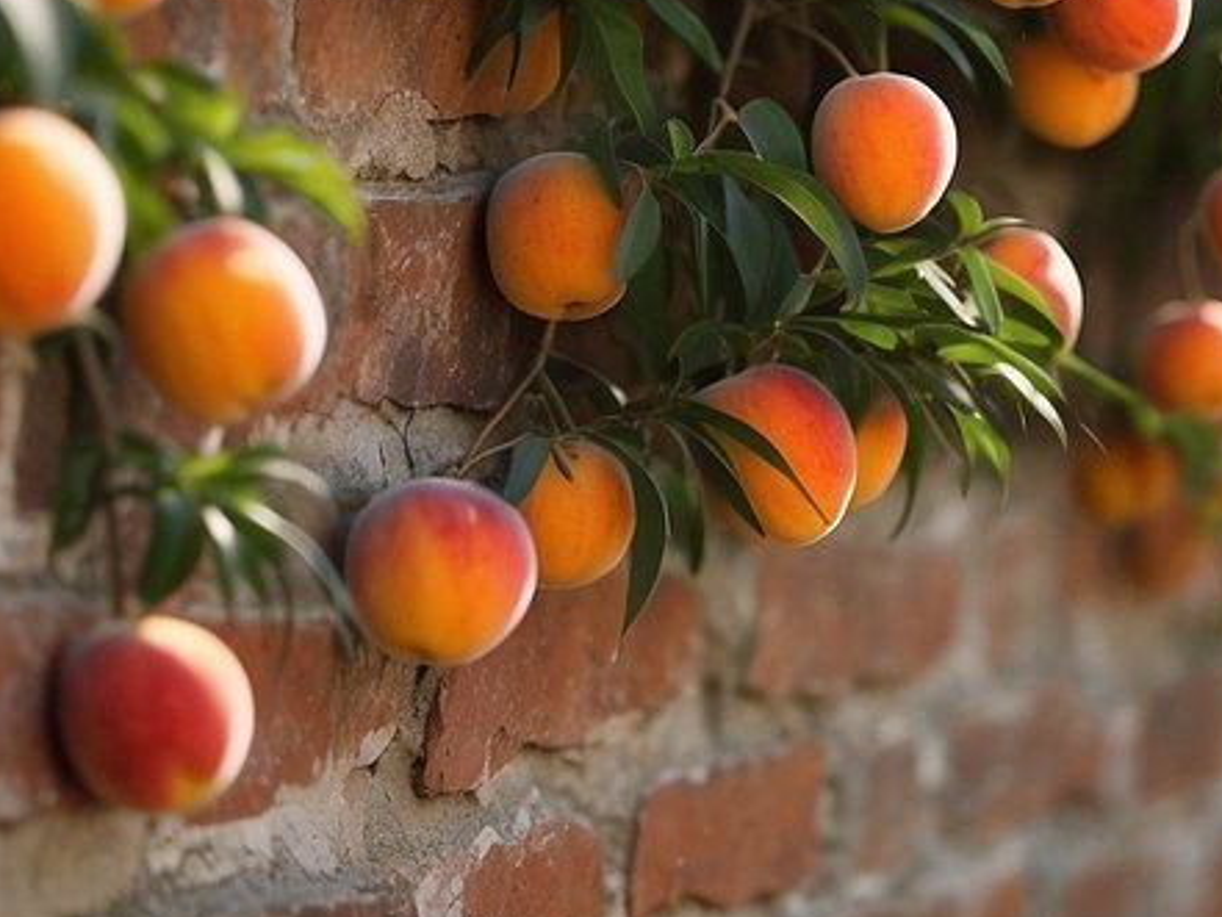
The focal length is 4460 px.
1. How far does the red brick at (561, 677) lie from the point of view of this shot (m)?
The depth is 1.66 m.
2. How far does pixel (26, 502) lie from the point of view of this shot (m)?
The depth is 1.46 m.
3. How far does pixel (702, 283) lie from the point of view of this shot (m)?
The depth is 1.61 m.
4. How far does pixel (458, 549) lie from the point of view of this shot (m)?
The depth is 1.51 m.
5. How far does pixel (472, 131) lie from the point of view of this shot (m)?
The depth is 1.62 m.
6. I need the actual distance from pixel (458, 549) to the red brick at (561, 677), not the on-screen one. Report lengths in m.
approx 0.16 m
